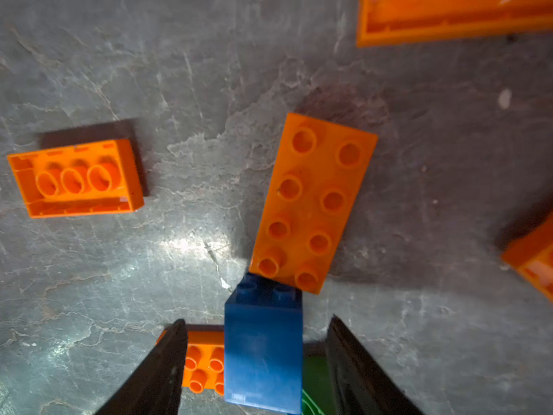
If someone viewed this photo upside down, would the orange lego located at [324, 156] look higher than the chunky blue lego located at [263, 304] to them?
Answer: No
Starting at the middle of the photo, does the path to the orange plate located at [393, 22] head towards or away from the left border?
Answer: Away from
